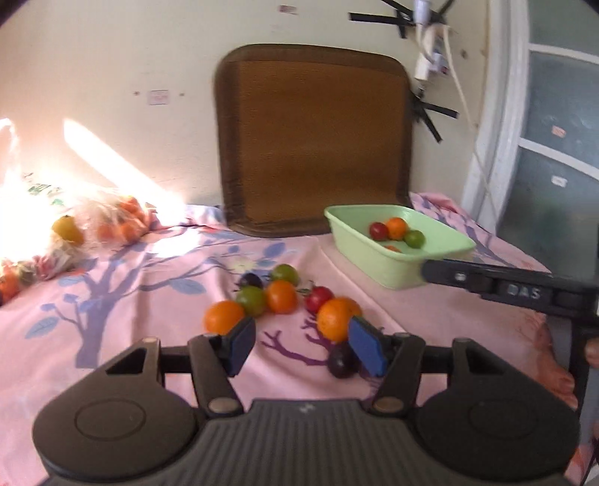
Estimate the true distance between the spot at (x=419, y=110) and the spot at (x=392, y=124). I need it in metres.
Roughly 0.097 metres in a straight line.
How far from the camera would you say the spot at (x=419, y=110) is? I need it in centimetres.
Its depth is about 51.3 centimetres.
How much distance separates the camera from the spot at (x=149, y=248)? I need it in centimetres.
Its depth is about 34.1 centimetres.
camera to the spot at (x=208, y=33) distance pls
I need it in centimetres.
It's about 31.6 centimetres away.
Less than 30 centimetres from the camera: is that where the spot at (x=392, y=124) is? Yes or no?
No
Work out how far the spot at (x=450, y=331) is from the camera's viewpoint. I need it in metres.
0.254 metres, roughly.
